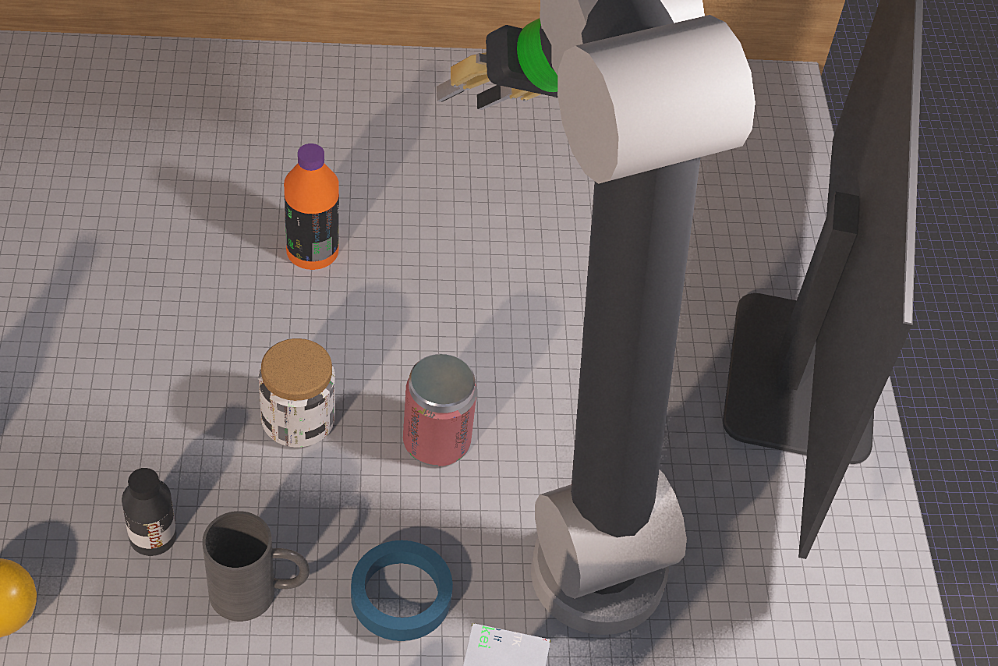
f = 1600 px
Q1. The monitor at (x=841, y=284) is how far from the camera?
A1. 1.68 metres

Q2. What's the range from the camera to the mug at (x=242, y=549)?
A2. 1.63 metres

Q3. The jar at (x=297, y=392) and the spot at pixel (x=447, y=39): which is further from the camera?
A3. the spot at pixel (x=447, y=39)

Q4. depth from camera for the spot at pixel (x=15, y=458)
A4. 1.71 metres

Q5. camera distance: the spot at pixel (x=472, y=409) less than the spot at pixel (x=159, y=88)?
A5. yes

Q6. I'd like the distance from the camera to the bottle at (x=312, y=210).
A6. 1.83 metres

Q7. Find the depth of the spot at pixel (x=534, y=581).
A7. 1.65 metres

